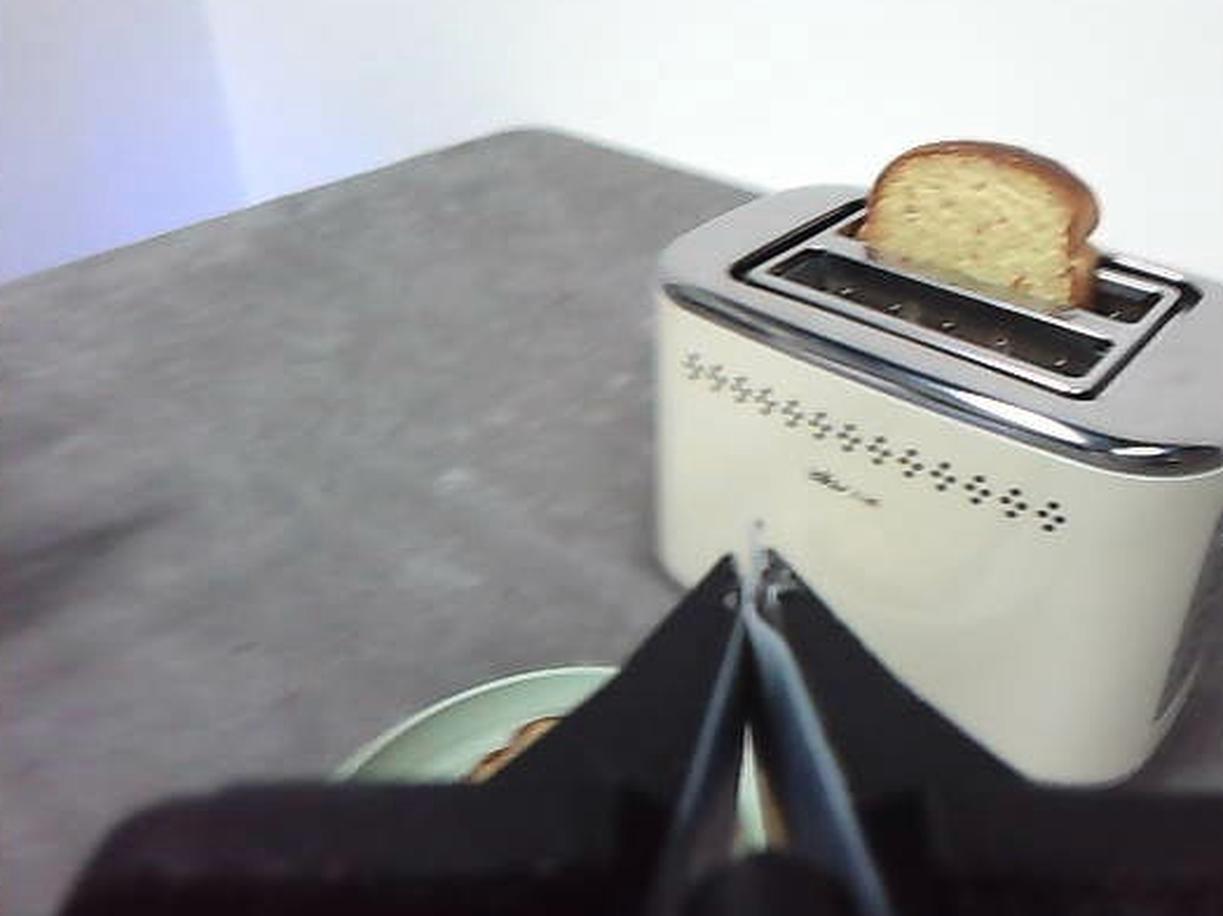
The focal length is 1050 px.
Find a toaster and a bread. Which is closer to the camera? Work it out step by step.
Toaster: pixel (1006, 483), depth ≈ 36.2 cm
Bread: pixel (975, 214), depth ≈ 44.5 cm
Depths: 36.2 < 44.5
Answer: toaster
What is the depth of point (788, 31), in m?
0.913
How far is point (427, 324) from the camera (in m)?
0.764
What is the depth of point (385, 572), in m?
0.540
